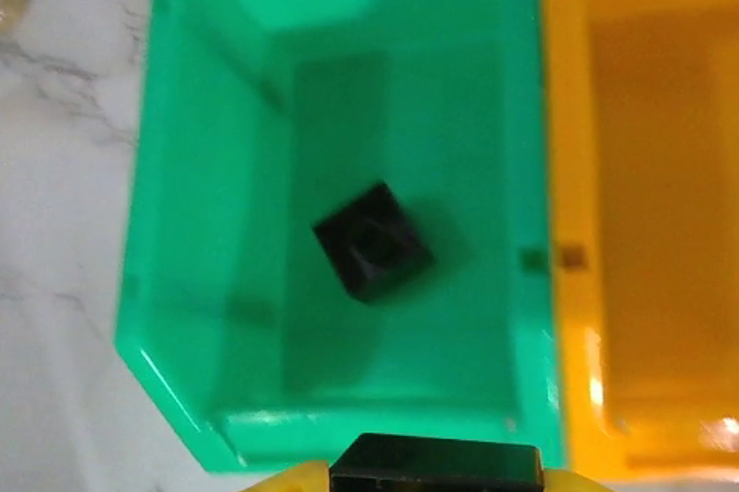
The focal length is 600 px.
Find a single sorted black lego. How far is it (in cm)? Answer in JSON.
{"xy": [375, 240], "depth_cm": 21.0}
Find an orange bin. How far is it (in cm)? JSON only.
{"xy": [704, 207], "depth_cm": 20.7}
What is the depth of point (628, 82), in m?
0.221
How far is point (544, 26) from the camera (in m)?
0.153
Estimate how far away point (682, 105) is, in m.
0.216
